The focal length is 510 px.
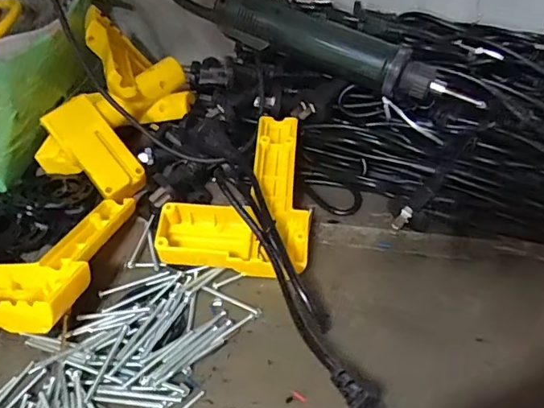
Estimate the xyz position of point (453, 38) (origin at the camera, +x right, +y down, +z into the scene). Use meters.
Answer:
(0.177, -0.162, 0.506)

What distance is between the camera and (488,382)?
323 millimetres

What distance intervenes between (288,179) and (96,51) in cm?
26.3

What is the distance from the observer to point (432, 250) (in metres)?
0.40

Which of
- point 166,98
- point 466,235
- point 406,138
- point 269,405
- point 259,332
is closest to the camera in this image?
point 269,405

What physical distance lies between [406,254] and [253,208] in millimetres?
125

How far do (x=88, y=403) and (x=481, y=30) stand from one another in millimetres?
480

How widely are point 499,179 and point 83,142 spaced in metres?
0.37

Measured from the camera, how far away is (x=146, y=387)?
32.6 cm

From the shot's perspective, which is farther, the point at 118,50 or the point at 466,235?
the point at 118,50

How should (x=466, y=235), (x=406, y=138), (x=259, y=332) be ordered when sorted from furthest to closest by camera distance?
(x=406, y=138) → (x=466, y=235) → (x=259, y=332)

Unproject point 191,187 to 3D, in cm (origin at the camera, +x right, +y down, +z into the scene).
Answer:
(-7.4, -1.6, 46.8)

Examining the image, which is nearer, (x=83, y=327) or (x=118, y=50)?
(x=83, y=327)

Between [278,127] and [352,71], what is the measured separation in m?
0.08

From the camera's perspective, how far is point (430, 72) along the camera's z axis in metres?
0.45

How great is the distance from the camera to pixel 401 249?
15.95 inches

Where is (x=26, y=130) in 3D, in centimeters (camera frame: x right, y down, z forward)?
(-24.5, -7.3, 49.9)

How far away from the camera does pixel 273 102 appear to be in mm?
472

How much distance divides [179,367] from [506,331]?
0.721 ft

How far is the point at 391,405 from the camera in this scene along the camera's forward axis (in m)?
0.32

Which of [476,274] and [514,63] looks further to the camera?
[514,63]

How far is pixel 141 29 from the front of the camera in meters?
0.65

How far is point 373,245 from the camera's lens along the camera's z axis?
1.354 feet
